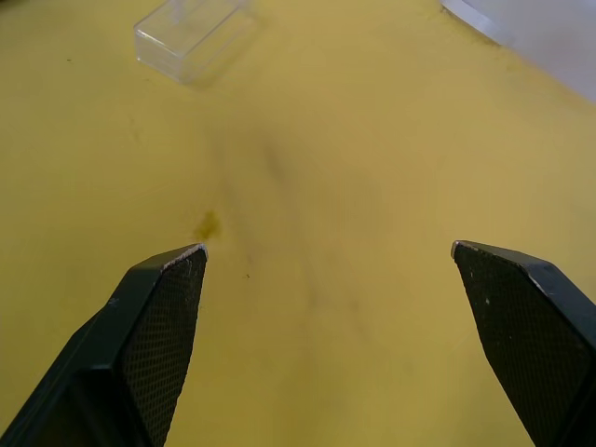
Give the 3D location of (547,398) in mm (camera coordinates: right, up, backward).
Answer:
(45, -31, -67)

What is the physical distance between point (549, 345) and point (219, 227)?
152mm

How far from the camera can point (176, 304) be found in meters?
0.080

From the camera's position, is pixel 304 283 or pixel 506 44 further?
pixel 506 44

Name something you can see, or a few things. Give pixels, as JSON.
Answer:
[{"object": "clear cover", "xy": [189, 30]}]

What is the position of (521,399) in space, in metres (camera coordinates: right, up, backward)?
(0.045, -0.035, -0.074)

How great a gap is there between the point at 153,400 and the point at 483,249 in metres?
0.080

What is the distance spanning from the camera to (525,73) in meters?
0.352

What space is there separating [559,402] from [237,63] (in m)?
0.243

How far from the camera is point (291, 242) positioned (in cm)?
19.6

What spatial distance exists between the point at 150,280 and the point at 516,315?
7.3 centimetres

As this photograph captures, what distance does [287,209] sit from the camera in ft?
0.673

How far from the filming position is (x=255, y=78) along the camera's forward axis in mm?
245

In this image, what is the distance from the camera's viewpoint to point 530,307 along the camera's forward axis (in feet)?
0.230

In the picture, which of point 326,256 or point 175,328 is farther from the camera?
point 326,256

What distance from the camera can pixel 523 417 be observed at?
0.074 metres

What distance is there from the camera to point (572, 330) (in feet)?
0.198
